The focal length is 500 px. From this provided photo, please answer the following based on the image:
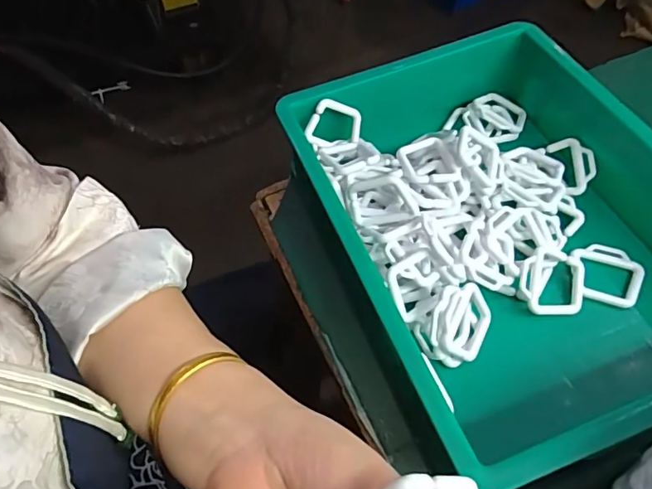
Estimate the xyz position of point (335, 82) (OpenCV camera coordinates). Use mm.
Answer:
(8, -150, 454)

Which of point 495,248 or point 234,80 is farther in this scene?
point 234,80

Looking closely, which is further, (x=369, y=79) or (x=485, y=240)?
(x=369, y=79)

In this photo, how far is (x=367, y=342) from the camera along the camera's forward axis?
0.404 metres

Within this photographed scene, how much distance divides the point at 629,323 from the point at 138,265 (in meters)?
0.365

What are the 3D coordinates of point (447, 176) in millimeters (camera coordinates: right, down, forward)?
(100, -57, 420)

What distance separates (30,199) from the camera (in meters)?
0.261

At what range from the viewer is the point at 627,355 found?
1.284ft

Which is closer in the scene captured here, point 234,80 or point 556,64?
point 556,64

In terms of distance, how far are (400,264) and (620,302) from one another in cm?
18.1

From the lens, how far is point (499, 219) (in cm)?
41.7

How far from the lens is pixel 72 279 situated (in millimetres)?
275

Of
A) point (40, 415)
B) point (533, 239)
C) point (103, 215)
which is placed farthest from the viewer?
point (533, 239)

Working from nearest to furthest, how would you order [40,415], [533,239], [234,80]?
[40,415] < [533,239] < [234,80]

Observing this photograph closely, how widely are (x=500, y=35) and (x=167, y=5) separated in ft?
4.093

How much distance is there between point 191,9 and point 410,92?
121.9cm

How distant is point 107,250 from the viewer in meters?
0.291

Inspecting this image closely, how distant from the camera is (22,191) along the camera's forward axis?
9.97 inches

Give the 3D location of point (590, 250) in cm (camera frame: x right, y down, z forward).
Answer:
(22.1, 0.4, 43.6)

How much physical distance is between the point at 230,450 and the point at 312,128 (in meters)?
0.302

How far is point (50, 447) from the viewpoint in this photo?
0.638 ft

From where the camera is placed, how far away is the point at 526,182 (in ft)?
1.477

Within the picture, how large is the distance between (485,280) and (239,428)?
0.806 ft
